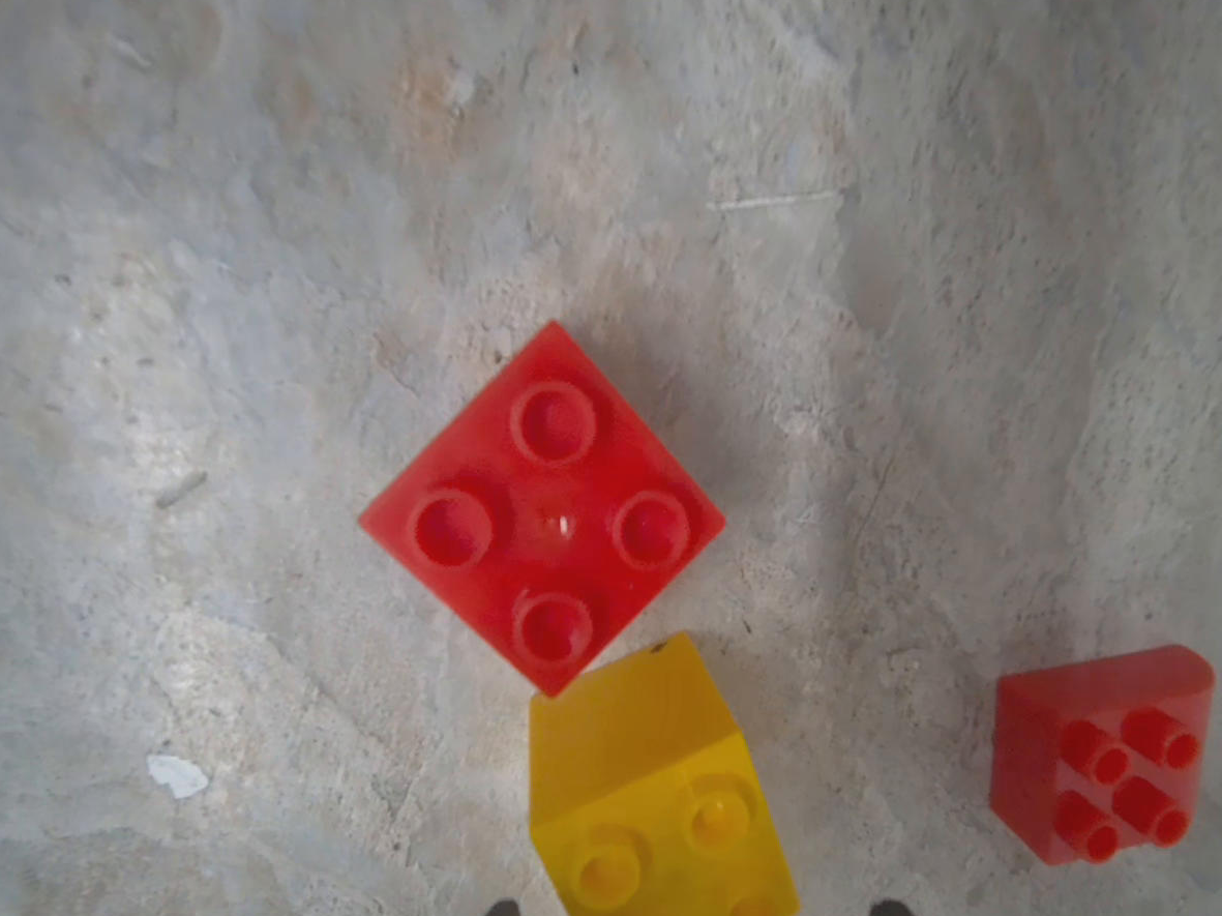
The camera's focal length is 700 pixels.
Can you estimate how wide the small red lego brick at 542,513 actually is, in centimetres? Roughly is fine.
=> About 3 cm.
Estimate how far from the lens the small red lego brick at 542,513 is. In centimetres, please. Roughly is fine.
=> Looks like 9 cm.
